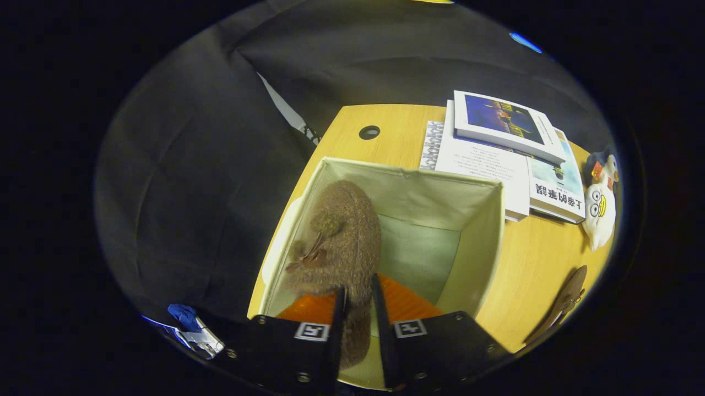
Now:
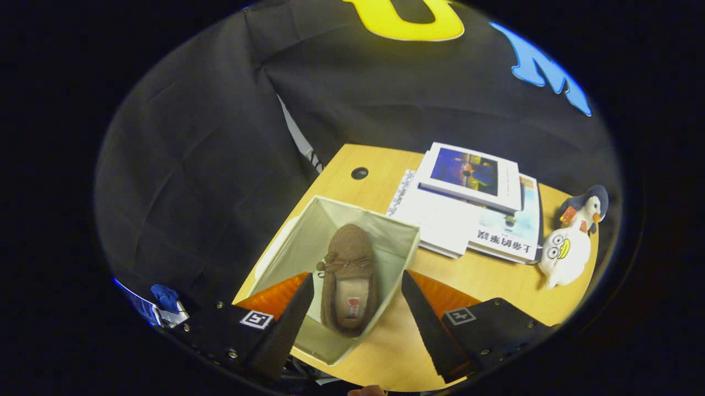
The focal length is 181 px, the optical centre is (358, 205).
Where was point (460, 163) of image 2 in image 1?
[493, 109]
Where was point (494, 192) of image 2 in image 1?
[540, 140]
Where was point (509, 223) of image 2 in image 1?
[558, 175]
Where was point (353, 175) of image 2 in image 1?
[362, 135]
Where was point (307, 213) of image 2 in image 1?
[316, 184]
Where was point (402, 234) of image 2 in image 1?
[468, 196]
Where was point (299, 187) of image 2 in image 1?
[296, 166]
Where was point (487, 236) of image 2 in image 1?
[545, 190]
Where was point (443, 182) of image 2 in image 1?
[484, 128]
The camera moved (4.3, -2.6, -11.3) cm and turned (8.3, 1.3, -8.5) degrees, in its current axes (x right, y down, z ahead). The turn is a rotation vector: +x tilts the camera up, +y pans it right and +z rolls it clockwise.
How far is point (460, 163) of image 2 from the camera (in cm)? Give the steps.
In image 1: (493, 109)
Lens distortion: too large to triangulate
Estimated depth ≈ 38.4 cm
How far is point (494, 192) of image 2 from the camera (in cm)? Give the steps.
In image 1: (540, 140)
Lens distortion: too large to triangulate
Estimated depth ≈ 30.9 cm
